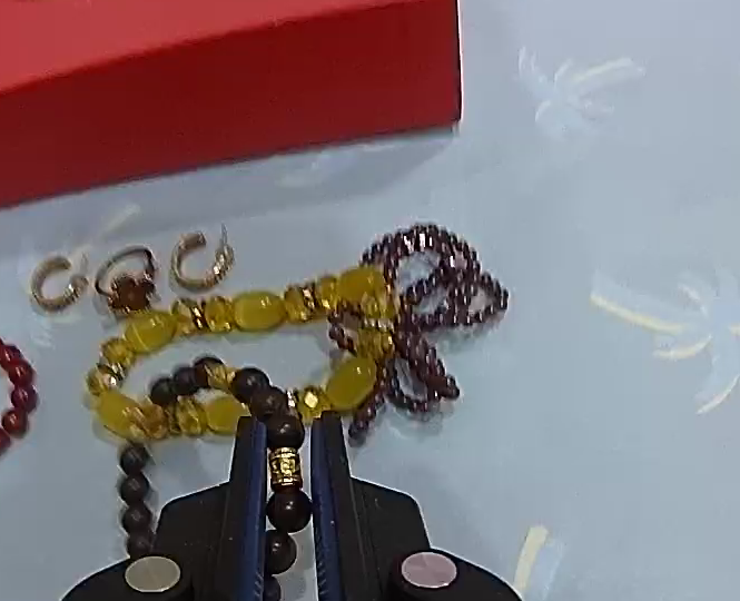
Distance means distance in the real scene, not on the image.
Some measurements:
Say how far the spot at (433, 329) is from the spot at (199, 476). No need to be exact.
They're about 7cm apart.

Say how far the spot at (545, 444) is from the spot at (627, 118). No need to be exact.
They're about 11cm apart.

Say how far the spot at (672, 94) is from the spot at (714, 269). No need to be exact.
They're about 7cm apart.

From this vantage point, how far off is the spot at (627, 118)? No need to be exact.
Around 21cm.

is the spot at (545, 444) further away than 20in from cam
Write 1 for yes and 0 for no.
0

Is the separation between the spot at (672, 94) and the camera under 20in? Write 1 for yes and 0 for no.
1

